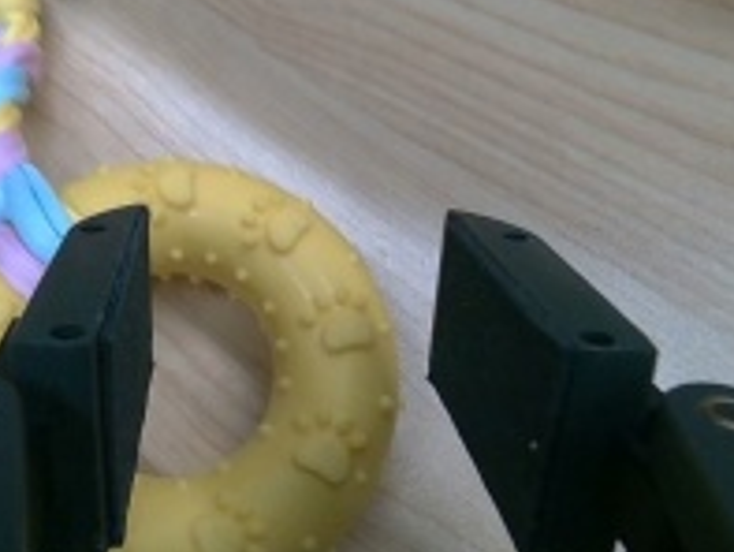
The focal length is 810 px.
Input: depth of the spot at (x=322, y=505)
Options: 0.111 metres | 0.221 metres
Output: 0.111 metres
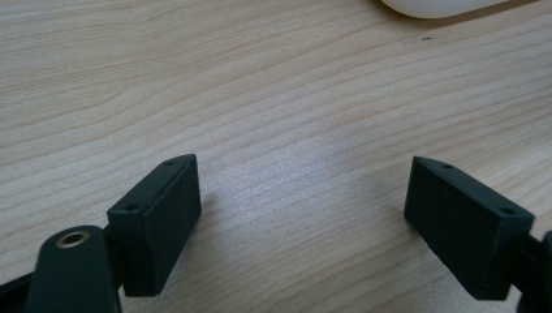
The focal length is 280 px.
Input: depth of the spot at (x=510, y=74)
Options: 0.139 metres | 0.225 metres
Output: 0.139 metres
